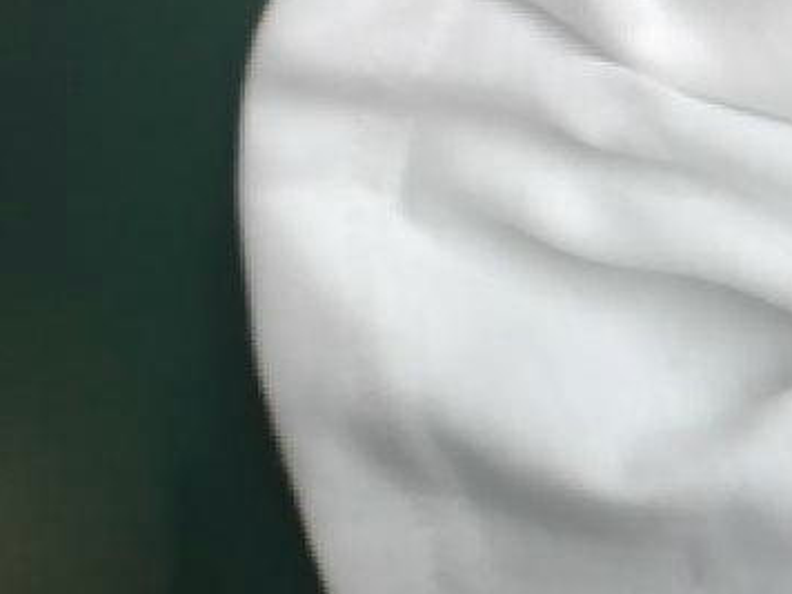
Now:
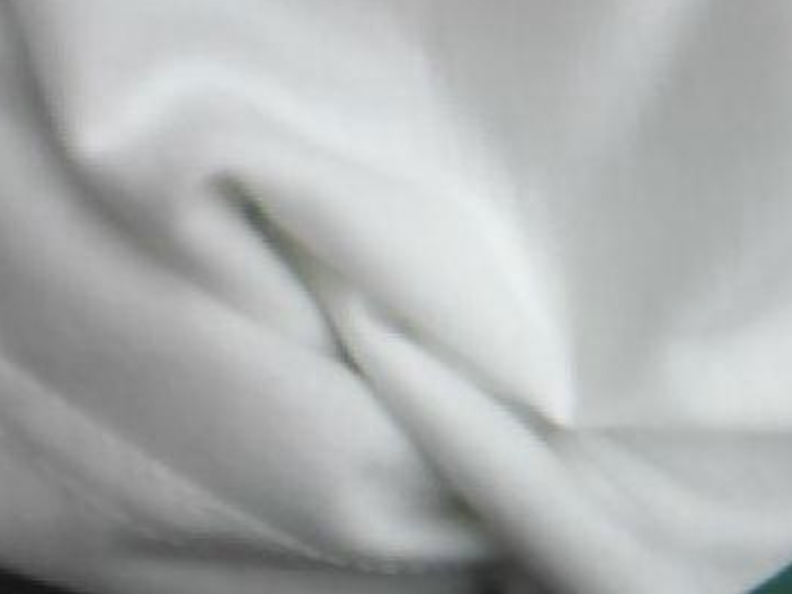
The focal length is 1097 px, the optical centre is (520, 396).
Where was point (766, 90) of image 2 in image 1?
out of view
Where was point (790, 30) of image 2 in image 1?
out of view
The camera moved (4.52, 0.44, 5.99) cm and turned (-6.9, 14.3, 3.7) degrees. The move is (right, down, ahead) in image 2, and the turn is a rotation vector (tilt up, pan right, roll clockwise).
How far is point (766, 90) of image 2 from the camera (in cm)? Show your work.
Match in image 1: out of view, so can't triangulate
Depth by eye ~ 10.9 cm
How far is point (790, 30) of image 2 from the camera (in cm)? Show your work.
Match in image 1: out of view, so can't triangulate
Depth by eye ~ 10.8 cm
